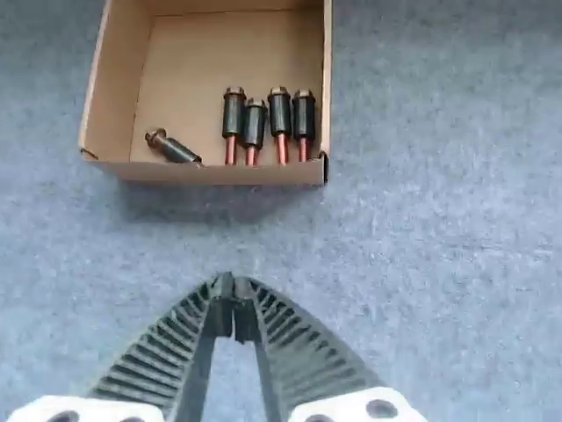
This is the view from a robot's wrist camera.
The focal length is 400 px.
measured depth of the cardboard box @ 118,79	341 mm.
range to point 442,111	329 mm.
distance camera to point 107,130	322 mm.
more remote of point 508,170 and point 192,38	Point 192,38.
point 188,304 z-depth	110 mm.
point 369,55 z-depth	355 mm.
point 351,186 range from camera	322 mm.
